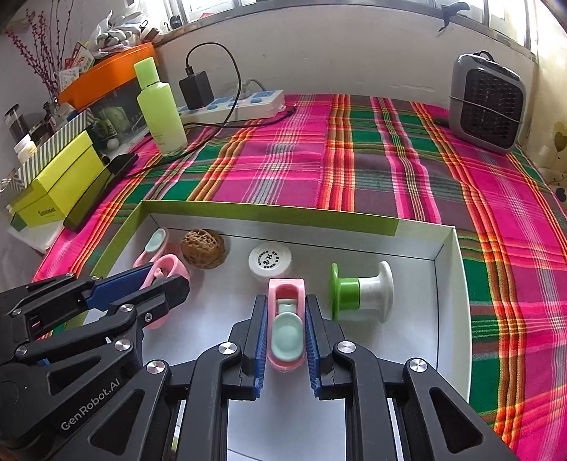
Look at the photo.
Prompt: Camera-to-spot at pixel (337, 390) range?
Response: 62 millimeters, roughly.

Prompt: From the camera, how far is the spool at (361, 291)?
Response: 111 millimeters.

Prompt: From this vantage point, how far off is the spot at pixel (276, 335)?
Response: 98 millimeters.

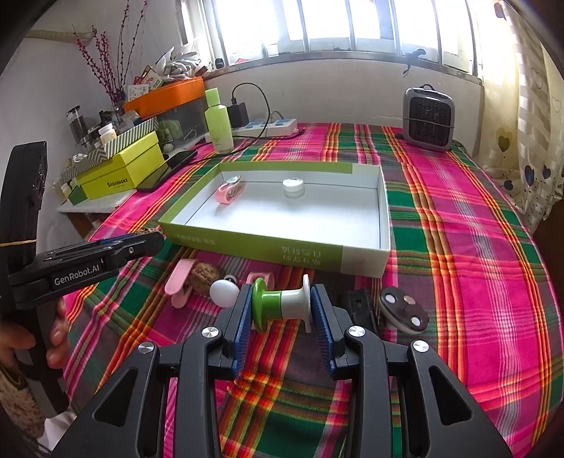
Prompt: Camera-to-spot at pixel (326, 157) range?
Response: 357 millimeters, roughly.

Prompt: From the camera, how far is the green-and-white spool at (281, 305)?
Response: 110 millimeters.

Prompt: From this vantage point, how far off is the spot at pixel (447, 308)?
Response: 135 millimeters.

